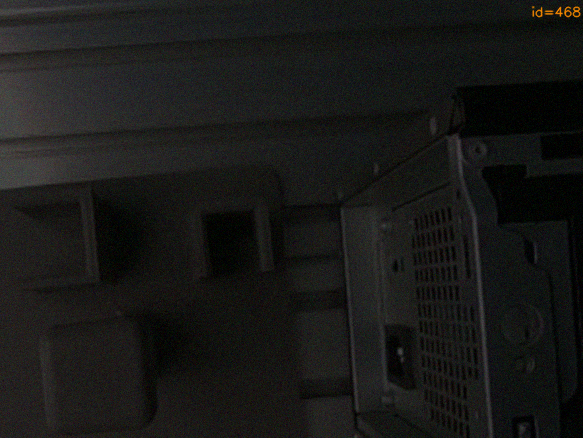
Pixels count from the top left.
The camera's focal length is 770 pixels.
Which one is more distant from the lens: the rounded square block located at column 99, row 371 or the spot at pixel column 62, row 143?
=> The spot at pixel column 62, row 143.
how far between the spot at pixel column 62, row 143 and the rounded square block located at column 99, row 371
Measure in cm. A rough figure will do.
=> 18 centimeters.
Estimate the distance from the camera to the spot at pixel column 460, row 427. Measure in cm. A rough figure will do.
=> 25 centimeters.
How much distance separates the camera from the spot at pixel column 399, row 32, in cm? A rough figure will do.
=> 37 centimeters.
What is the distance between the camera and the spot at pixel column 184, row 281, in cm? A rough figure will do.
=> 34 centimeters.
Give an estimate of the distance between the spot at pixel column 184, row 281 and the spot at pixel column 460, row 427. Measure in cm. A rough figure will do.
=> 14 centimeters.
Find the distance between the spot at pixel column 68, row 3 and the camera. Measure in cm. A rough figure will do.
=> 35 centimeters.
